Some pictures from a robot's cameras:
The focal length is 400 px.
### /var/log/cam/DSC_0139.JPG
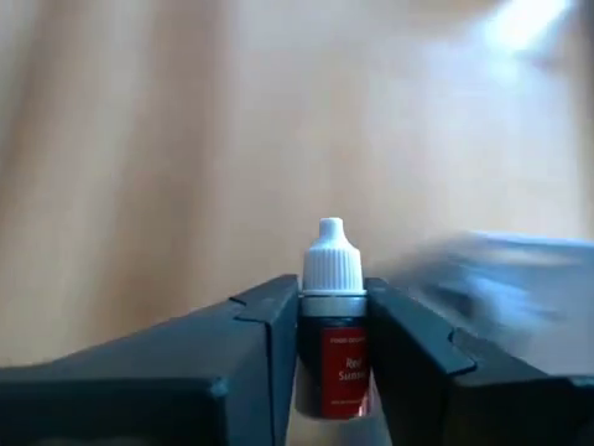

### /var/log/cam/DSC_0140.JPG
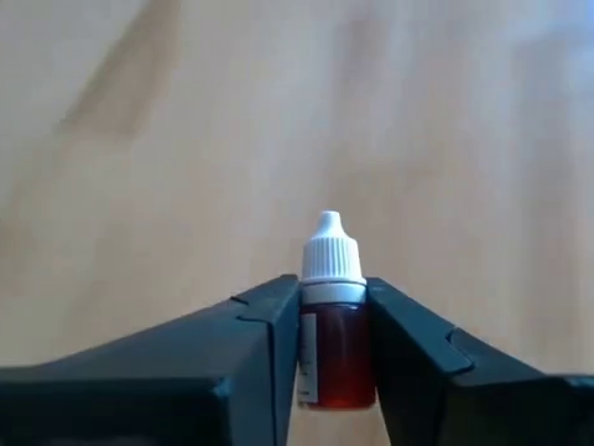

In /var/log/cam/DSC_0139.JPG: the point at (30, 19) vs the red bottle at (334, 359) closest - the red bottle at (334, 359)
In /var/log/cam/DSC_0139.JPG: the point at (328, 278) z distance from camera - 0.094 metres
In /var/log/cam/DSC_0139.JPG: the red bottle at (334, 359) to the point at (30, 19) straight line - 0.180 metres
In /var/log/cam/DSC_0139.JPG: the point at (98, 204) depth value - 0.158 metres
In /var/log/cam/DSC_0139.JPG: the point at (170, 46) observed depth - 0.183 metres
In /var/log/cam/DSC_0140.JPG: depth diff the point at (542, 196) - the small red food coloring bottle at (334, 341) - 0.085 metres
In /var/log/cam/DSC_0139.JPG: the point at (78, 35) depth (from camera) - 0.169 metres
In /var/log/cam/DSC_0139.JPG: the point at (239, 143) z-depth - 0.186 metres
